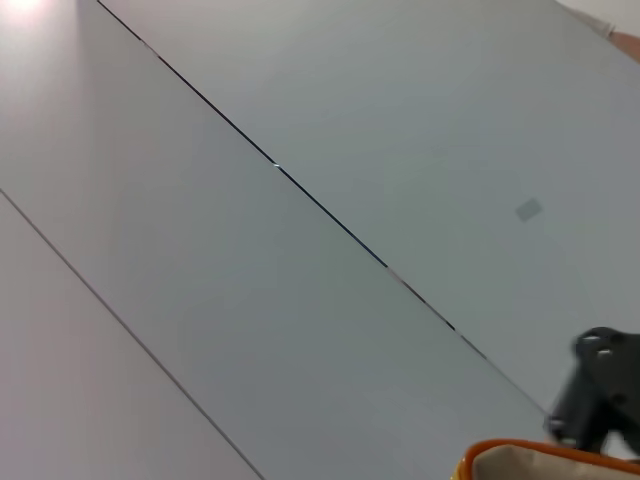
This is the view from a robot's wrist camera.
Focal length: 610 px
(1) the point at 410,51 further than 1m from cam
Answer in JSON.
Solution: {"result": false}
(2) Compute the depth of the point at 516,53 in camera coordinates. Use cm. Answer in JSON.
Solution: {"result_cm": 72.1}
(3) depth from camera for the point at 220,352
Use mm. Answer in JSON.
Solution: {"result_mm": 610}
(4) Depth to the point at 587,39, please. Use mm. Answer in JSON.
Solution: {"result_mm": 699}
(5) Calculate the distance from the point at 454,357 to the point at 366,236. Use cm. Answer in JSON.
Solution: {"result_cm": 18.3}
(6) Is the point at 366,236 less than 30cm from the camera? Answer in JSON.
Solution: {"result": false}
